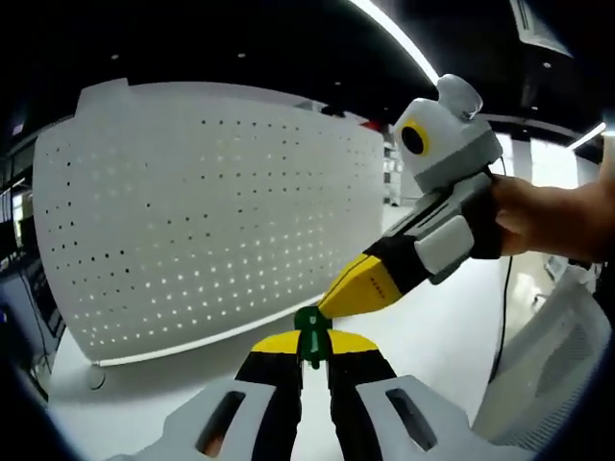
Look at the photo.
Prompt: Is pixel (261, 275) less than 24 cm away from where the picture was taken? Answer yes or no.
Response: No.

